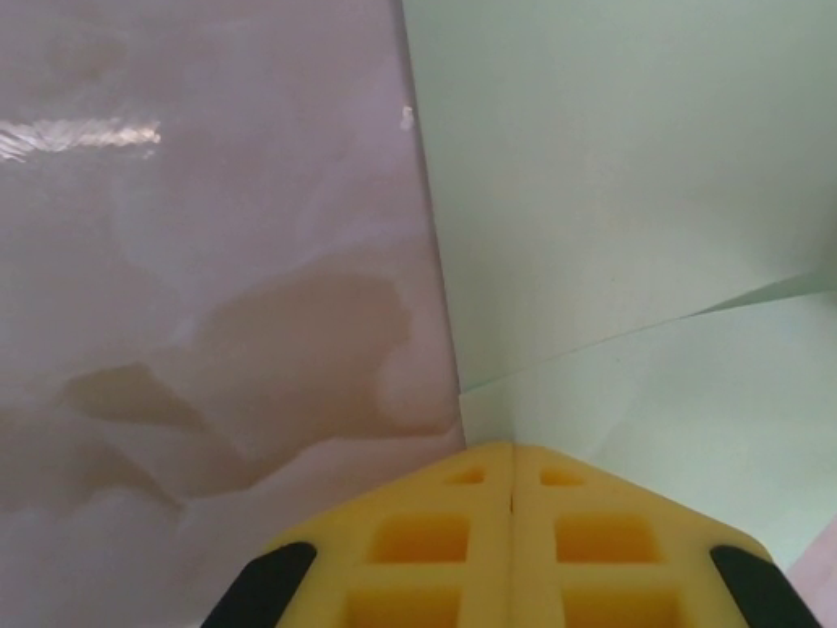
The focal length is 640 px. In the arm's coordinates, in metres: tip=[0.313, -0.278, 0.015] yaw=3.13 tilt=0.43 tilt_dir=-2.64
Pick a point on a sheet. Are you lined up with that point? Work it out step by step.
Sheet: at (698, 93)
Where the gripper would land: (511, 472)
Error right in the picture ~ 0.027 m
Error up in the picture ~ 0.054 m
Picture right, in the arm's axes = (cos(yaw), sin(yaw)) = (cos(3.13), sin(3.13)) = (-1.000, 0.012)
Picture up, in the arm's axes = (-sin(yaw), cos(yaw)) = (-0.012, -1.000)
Move = error right * picture right + error up * picture up = 0.027 * (-1.000, 0.012) + 0.054 * (-0.012, -1.000) = (-0.028, -0.054) m
Target = tip + move = (0.313, -0.278) + (-0.028, -0.054) = (0.285, -0.332) m
Distance to move = sqrt((-0.028)**2 + (-0.054)**2) = 0.061 m
Lined up (within 0.02 m)? 0.061 >= 0.02, so no
